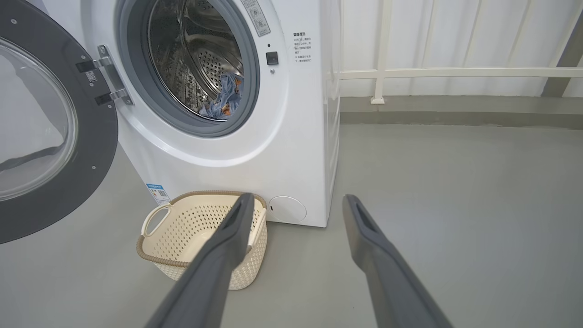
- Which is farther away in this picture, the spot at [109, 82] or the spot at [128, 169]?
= spot at [128, 169]
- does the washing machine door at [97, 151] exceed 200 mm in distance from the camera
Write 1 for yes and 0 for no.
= 1
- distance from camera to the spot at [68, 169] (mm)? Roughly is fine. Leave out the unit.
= 440
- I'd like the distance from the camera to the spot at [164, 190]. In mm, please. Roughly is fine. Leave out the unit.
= 676
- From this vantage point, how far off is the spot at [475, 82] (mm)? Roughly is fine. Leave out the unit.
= 1100
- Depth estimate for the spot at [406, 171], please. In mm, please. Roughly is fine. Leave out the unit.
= 801
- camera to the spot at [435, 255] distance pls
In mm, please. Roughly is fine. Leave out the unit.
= 515
